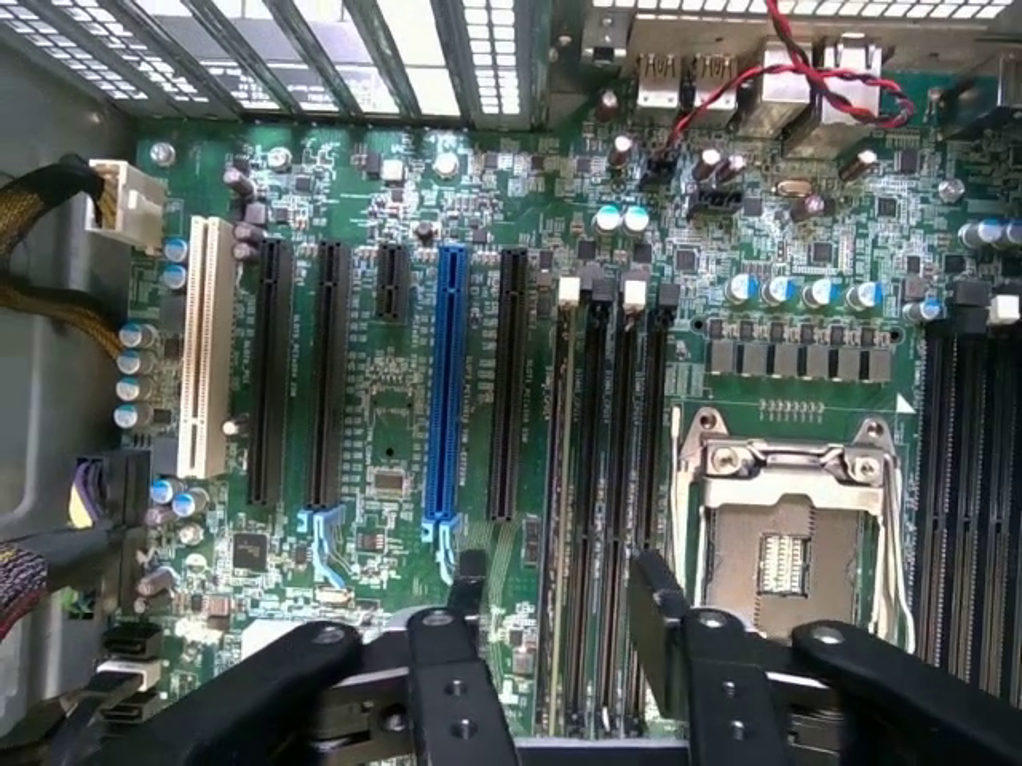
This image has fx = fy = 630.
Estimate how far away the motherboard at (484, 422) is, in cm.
21.6
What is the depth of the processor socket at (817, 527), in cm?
20.9
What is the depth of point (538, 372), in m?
0.214
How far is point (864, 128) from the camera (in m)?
0.185
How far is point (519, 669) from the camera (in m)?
0.214
